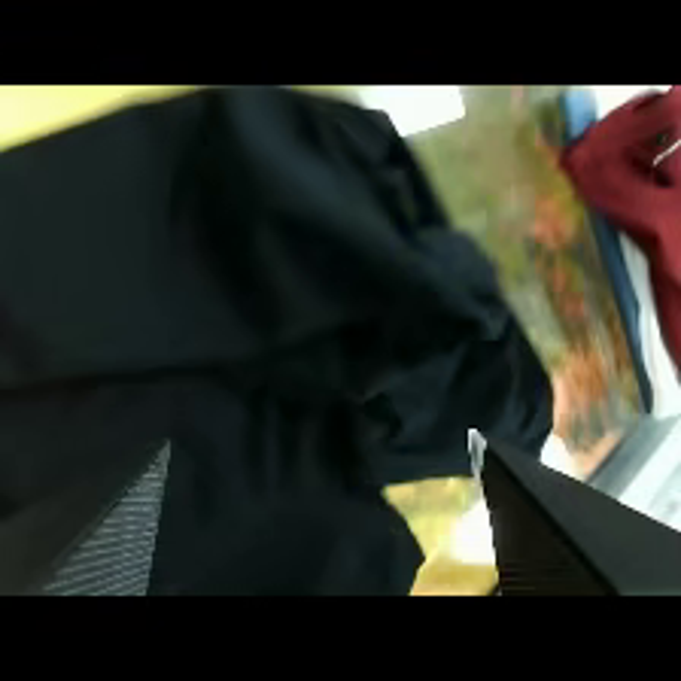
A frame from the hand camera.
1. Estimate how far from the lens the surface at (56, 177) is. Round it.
Somewhere near 36 centimeters.
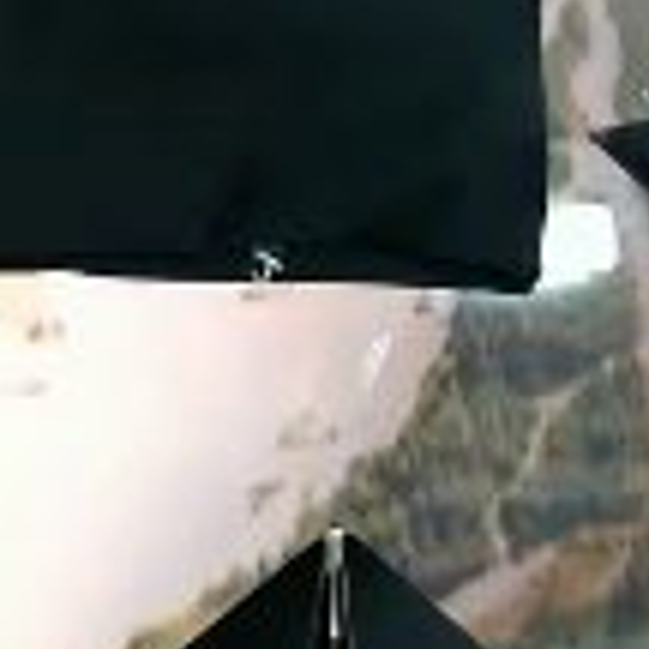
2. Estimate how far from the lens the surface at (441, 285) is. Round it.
Somewhere near 59 centimeters.
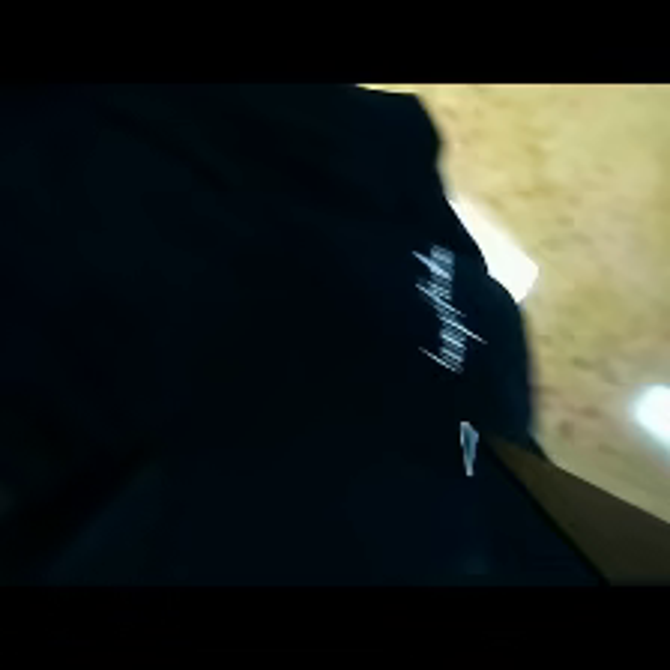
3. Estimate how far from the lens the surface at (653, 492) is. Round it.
Somewhere near 45 centimeters.
